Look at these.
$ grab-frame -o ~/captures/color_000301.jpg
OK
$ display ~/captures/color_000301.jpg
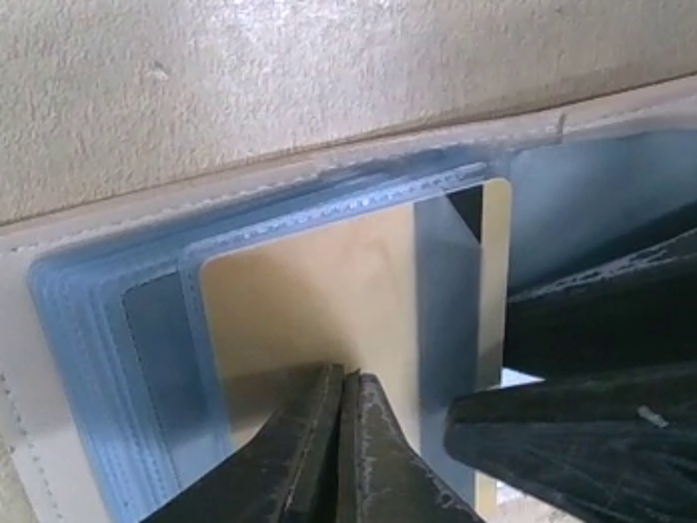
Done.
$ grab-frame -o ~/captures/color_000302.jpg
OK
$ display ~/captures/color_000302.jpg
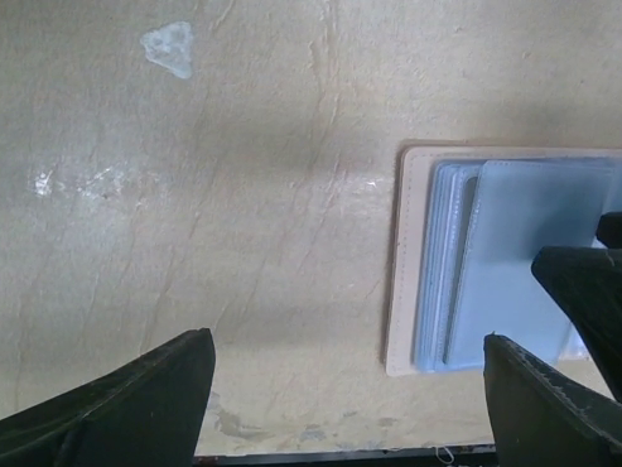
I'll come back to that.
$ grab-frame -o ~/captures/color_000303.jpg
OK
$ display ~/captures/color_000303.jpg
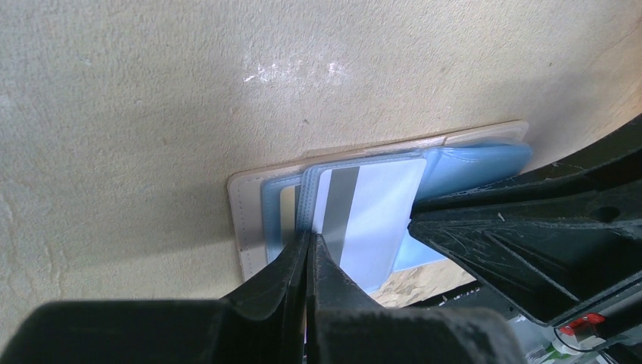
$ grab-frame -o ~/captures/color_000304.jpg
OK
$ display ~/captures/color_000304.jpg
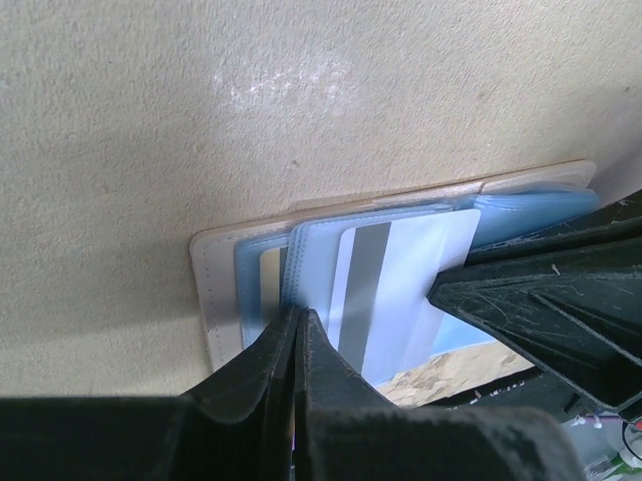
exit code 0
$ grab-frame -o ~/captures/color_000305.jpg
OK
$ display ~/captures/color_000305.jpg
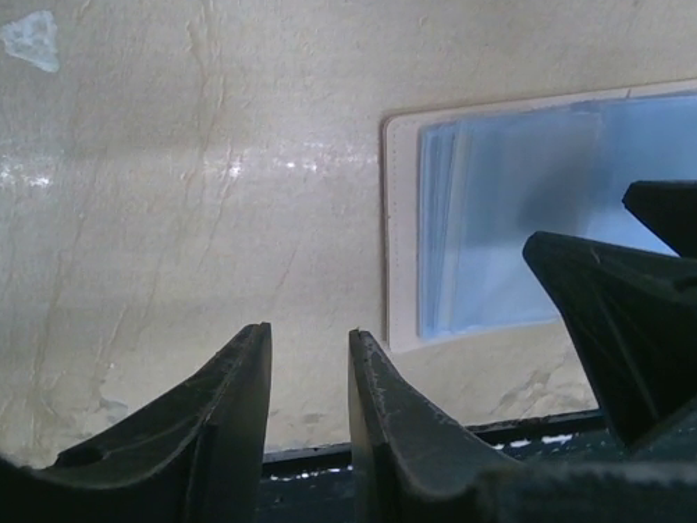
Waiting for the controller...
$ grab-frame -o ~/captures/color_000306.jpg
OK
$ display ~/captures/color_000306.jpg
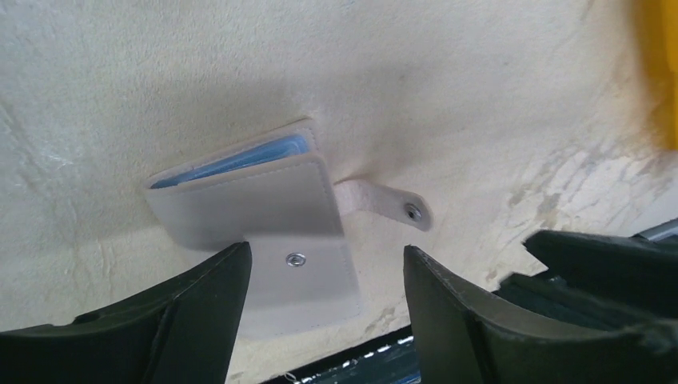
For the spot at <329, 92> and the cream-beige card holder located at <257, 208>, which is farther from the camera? the spot at <329, 92>
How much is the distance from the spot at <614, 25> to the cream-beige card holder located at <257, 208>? roughly 243 mm
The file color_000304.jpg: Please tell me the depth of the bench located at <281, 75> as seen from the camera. roughly 102 mm
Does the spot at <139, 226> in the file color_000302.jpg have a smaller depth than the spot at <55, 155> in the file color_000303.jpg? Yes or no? no
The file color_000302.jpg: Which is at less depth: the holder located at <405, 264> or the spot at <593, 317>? the spot at <593, 317>
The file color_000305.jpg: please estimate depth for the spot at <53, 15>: roughly 171 mm
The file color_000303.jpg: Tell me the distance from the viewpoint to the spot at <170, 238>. roughly 128 mm
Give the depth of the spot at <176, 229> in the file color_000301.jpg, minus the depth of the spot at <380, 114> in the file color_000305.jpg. -77 mm
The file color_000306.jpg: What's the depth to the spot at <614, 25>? roughly 212 mm
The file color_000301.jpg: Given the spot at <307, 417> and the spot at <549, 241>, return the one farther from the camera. the spot at <549, 241>
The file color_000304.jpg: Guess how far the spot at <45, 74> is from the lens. roughly 83 mm
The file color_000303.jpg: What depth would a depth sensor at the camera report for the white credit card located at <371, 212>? roughly 156 mm
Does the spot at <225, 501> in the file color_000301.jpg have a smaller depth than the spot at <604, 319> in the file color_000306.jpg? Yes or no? yes
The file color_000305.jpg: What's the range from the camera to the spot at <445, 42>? roughly 207 mm
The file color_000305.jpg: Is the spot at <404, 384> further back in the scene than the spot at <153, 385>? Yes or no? no
